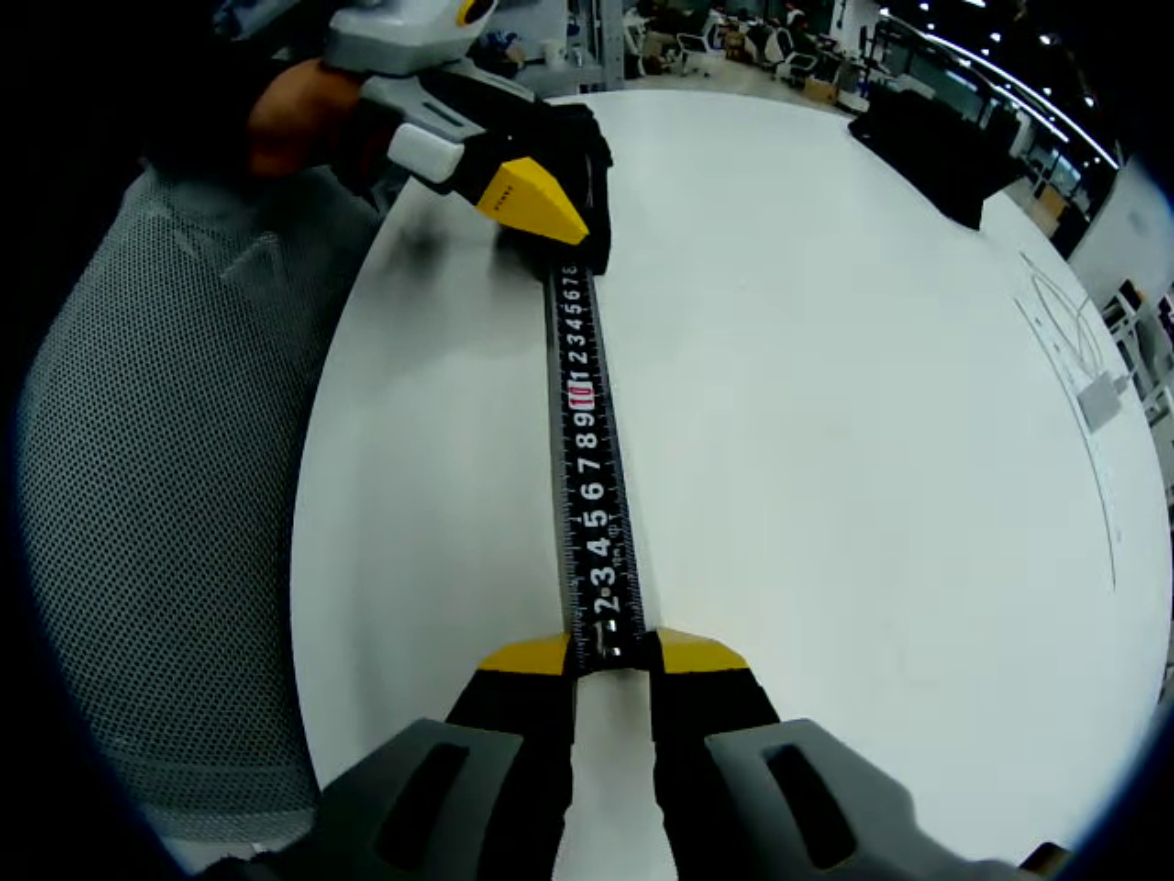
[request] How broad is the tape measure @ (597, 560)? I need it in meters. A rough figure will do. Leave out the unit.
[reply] 0.02
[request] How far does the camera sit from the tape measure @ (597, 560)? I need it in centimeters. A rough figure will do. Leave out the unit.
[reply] 12
